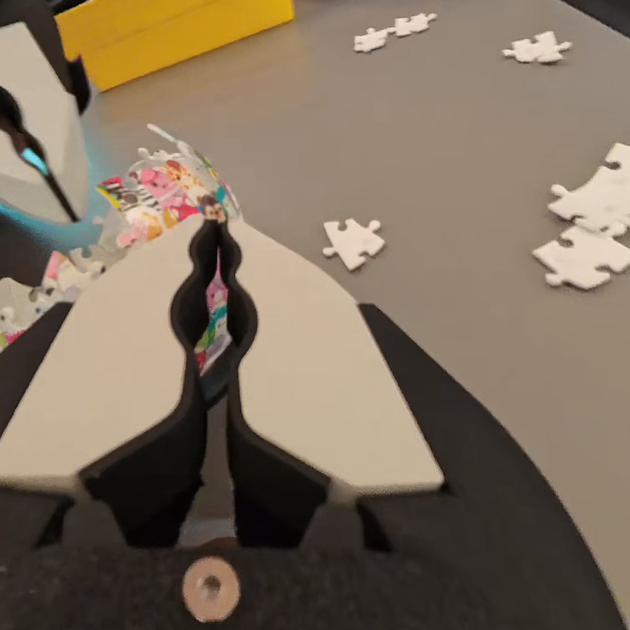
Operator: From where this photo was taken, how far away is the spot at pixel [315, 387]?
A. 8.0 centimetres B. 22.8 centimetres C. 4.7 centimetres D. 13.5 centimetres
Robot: A.
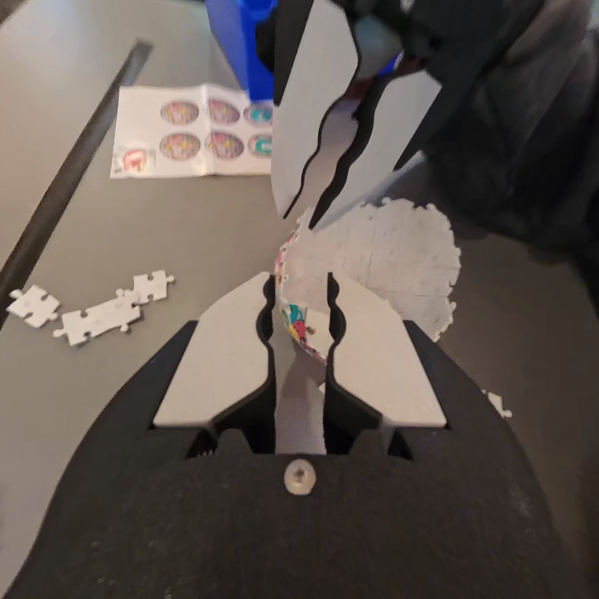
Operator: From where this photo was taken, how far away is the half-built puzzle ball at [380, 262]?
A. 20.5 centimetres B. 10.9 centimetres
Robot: A.
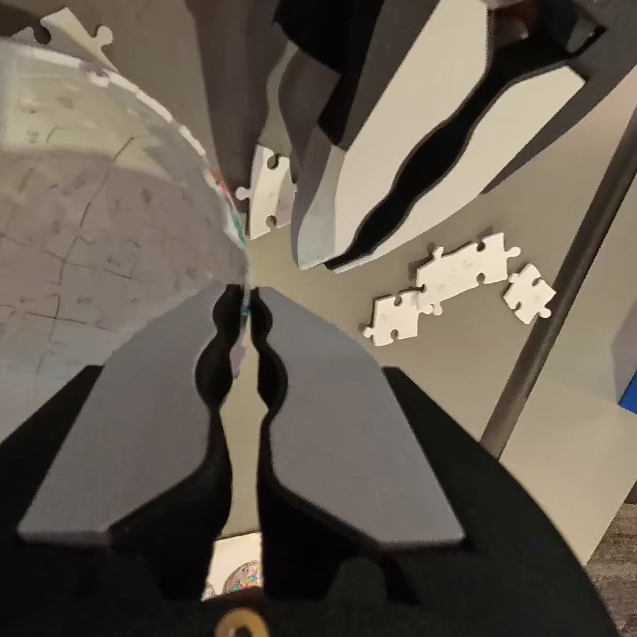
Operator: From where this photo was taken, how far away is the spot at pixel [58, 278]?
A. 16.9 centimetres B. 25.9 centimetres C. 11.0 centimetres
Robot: A.
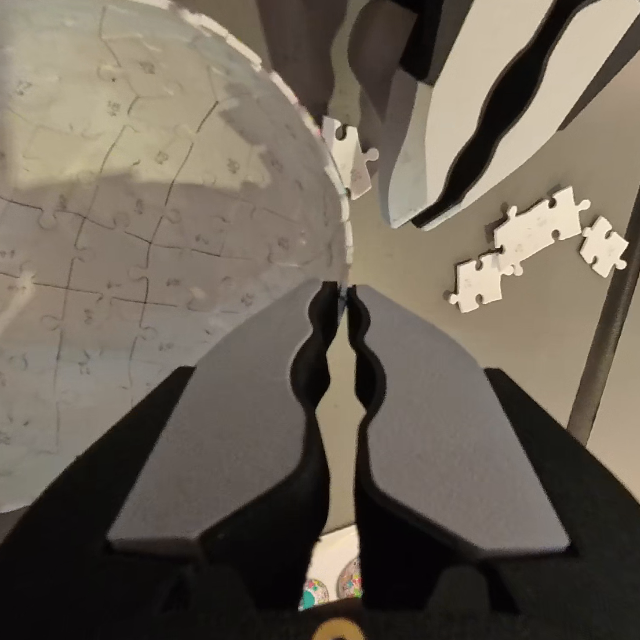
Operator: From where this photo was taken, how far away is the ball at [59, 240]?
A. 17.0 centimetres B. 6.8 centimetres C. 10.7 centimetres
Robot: A.
